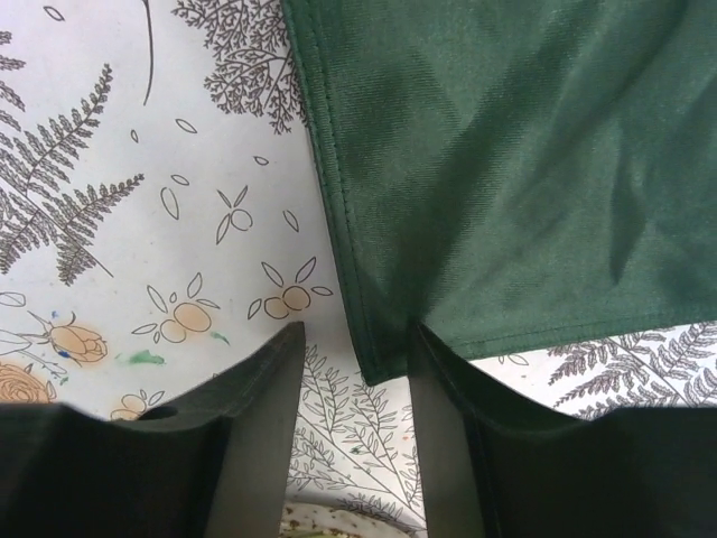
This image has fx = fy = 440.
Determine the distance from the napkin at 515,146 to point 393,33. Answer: Approx. 44 millimeters
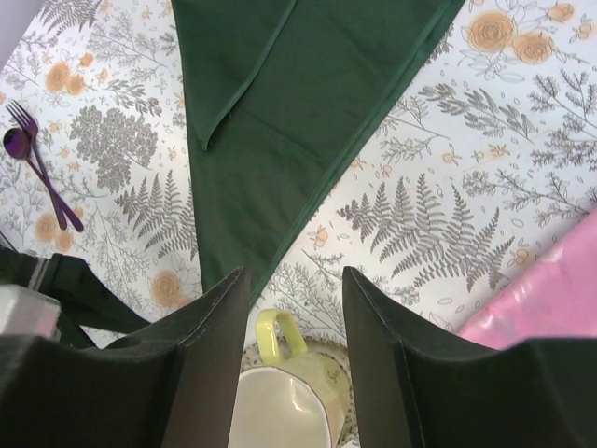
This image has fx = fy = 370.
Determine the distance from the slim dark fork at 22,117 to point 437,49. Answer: Approx. 566 millimeters
